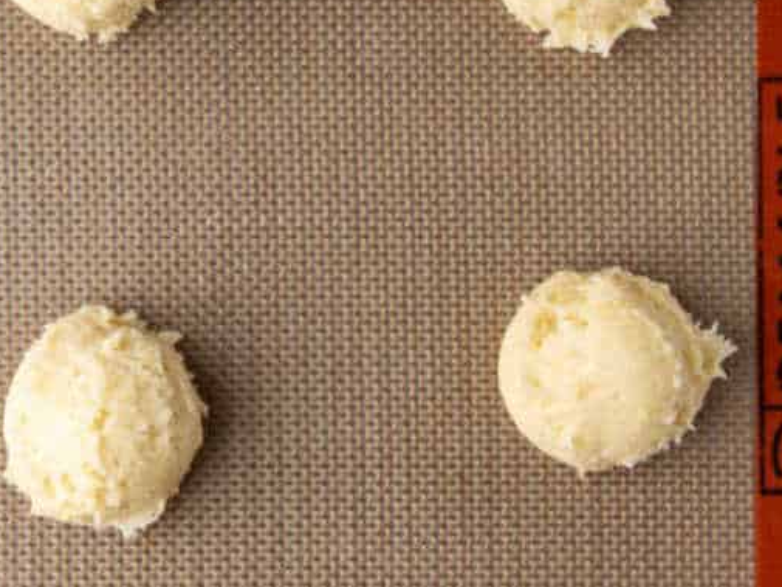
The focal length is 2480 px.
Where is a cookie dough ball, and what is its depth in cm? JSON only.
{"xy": [606, 369], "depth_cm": 49.5}
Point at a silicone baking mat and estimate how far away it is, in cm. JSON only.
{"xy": [189, 180], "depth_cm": 51.7}
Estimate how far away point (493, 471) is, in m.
0.517
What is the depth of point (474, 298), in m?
0.517
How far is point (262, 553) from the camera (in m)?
0.517
